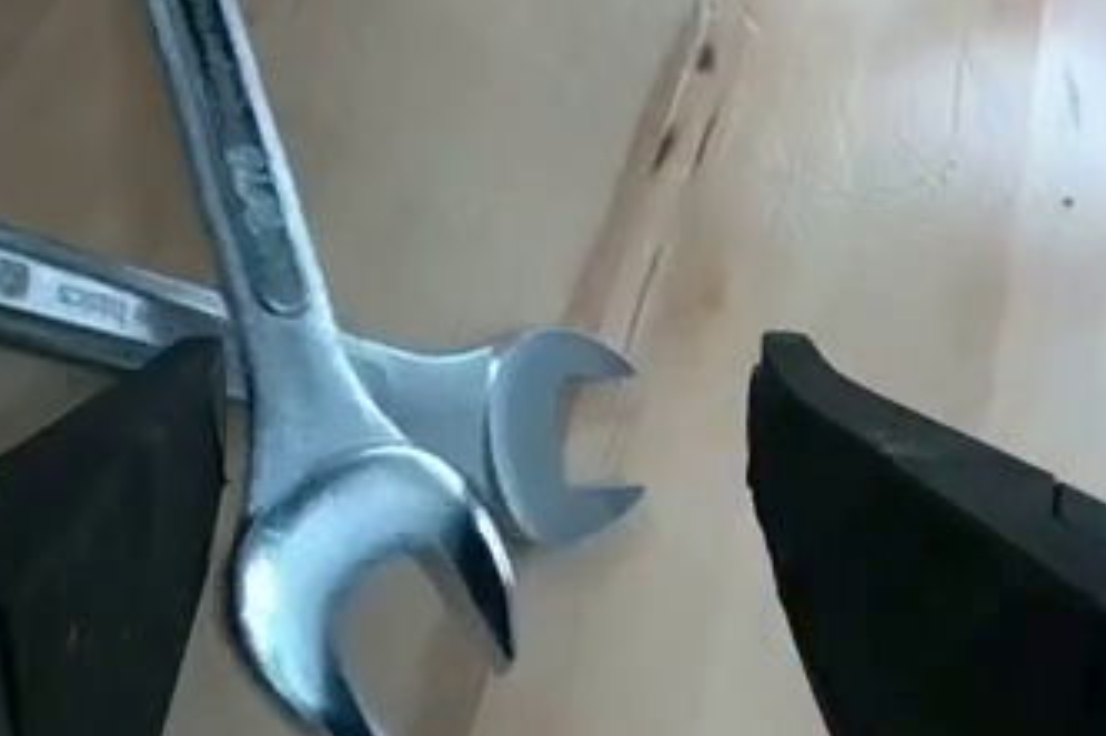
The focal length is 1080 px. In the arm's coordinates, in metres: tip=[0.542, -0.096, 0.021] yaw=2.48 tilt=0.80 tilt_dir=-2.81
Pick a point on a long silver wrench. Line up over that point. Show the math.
Long silver wrench: pixel (361, 501)
Going straight down, the gripper lands at: (374, 421)
Offset right in the image: about -0.002 m
Offset up in the image: about -0.009 m
Image right, in the arm's axes = (cos(yaw), sin(yaw)) = (cos(2.48), sin(2.48)) = (-0.789, 0.614)
Image up, in the arm's axes = (-sin(yaw), cos(yaw)) = (-0.614, -0.789)
Move = offset right * image right + offset up * image up = -0.002 * (-0.789, 0.614) + (-0.009) * (-0.614, -0.789) = (0.007, 0.006) m
New position = tip + move = (0.542, -0.096) + (0.007, 0.006) = (0.549, -0.090) m
Length of the move = sqrt(0.007^2 + 0.006^2) = 0.009 m
Lined up before the move (within 0.02 m)? 0.009 < 0.02, so yes
